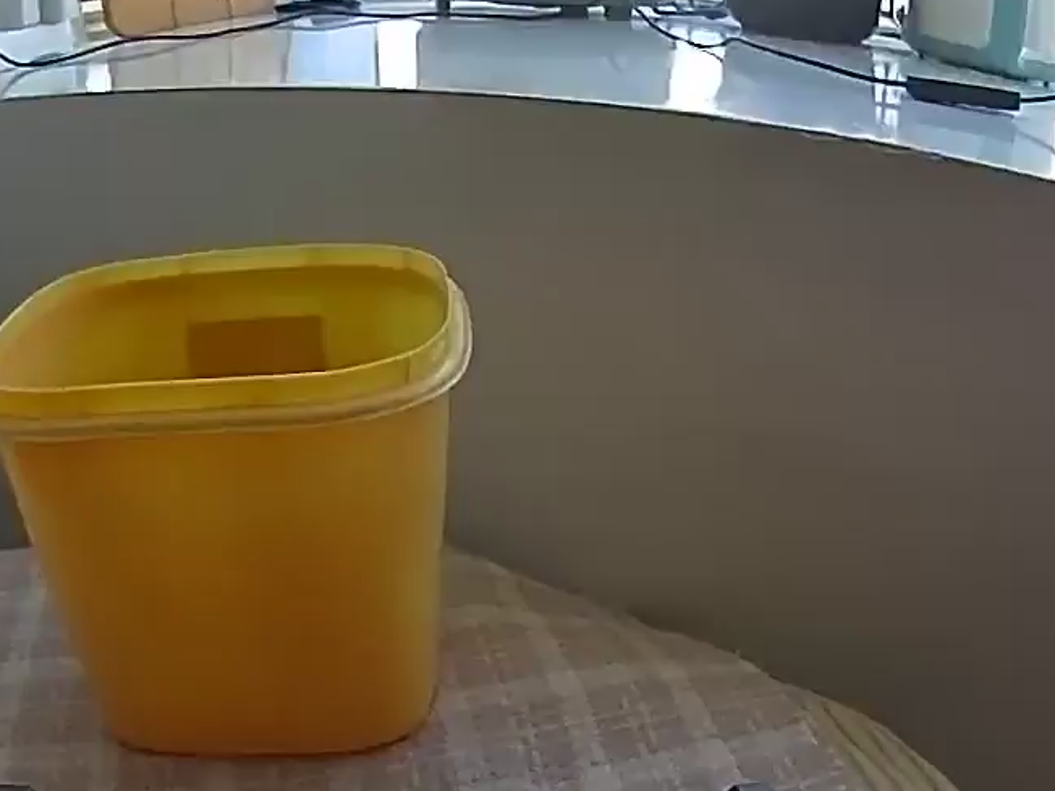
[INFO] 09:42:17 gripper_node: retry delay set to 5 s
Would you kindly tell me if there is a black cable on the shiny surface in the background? Yes, a black cable runs across the shiny surface.
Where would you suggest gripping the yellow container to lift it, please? Gently by one side of its rim
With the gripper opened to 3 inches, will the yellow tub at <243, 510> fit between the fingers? No.
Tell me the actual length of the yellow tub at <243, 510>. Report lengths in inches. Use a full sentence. The estimate for the length of the yellow tub at <243, 510> is 6.8 inches.
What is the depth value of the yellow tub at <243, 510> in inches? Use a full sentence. The range from the camera to the yellow tub at <243, 510> is 10.2 inches.
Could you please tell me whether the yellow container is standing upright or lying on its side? Standing upright
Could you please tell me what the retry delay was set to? 5 s
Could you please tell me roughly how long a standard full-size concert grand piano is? A concert grand piano is about 2.7 metres long.
